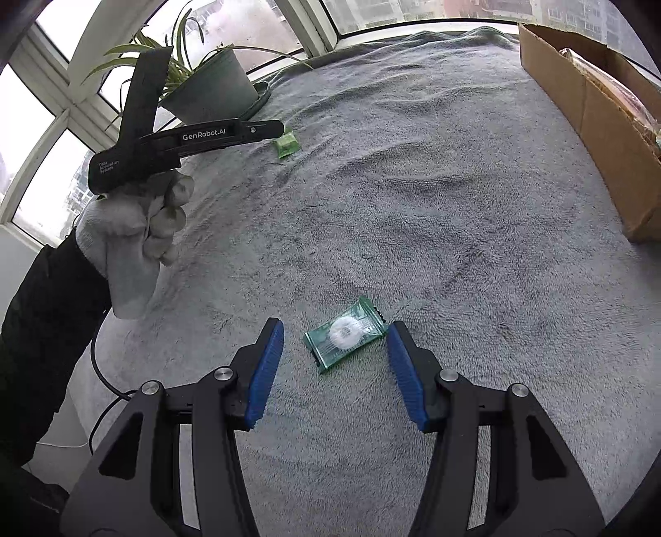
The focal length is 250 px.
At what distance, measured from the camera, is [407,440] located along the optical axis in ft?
0.319

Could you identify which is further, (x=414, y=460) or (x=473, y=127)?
(x=473, y=127)

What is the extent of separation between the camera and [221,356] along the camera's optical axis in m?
0.160

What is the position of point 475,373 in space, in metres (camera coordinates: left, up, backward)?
(-0.068, -0.054, -0.099)

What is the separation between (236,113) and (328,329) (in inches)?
13.24

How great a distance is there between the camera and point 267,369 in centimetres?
8.6

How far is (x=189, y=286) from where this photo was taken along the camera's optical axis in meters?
0.207

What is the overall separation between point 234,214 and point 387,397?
0.644 feet

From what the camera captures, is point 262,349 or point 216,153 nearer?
point 262,349

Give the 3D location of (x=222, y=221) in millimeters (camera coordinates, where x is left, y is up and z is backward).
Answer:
(105, 38, -226)

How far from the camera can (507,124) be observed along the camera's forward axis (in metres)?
0.148

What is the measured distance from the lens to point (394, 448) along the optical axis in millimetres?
97

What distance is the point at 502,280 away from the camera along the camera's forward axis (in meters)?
0.111

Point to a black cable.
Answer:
[98,372]

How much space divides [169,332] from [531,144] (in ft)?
1.127

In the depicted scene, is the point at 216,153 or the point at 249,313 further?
the point at 216,153

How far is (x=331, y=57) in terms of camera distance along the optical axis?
312mm

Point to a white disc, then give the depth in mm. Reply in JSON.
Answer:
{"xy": [345, 333], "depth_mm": 132}

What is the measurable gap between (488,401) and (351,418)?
0.073m
